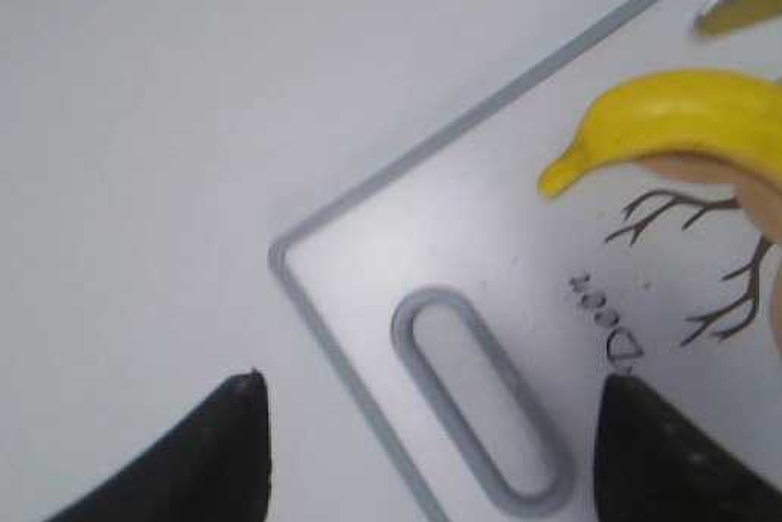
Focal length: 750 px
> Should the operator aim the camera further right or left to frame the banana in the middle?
right
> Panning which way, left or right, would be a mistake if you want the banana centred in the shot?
left
